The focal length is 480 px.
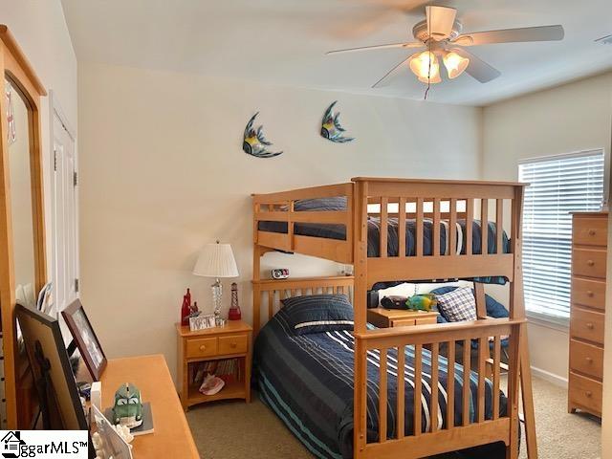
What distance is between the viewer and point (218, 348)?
11.9ft

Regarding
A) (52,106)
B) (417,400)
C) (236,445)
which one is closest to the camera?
(52,106)

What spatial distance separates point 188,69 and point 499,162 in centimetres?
310

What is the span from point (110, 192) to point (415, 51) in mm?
2471

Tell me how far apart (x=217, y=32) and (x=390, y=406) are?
7.77 feet

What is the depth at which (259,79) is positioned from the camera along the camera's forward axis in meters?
3.98

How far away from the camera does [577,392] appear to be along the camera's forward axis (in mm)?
3482

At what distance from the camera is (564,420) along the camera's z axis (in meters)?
3.42

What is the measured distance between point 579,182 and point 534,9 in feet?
6.36

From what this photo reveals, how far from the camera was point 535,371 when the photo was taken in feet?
14.1

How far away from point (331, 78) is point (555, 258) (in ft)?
8.19

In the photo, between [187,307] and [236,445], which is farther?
[187,307]

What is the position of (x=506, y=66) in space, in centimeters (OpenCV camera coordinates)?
(151, -123, 362)

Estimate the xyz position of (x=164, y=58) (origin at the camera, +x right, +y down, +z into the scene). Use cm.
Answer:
(-101, -123, 344)

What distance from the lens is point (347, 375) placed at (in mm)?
2848

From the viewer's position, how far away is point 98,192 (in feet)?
11.9

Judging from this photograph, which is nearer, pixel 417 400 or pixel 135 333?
pixel 417 400

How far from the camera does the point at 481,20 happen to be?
2725mm

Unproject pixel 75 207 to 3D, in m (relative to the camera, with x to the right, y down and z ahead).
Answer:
(-1.56, -0.15, 3.24)

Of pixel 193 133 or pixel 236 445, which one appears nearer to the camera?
pixel 236 445

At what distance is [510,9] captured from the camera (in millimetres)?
2564

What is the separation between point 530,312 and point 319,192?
9.24 ft

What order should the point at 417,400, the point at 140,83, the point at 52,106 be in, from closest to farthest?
the point at 52,106, the point at 417,400, the point at 140,83
